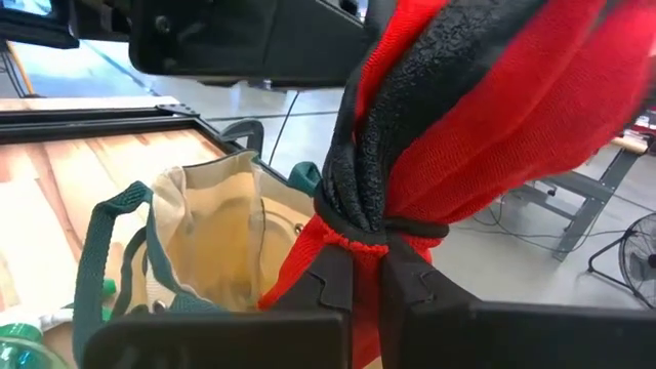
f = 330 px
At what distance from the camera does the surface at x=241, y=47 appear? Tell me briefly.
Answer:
11.1 centimeters or so.
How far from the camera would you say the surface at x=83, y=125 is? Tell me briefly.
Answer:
Roughly 50.2 centimeters from the viewpoint.
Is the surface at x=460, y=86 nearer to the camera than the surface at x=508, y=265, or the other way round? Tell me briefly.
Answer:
The surface at x=460, y=86, I think.
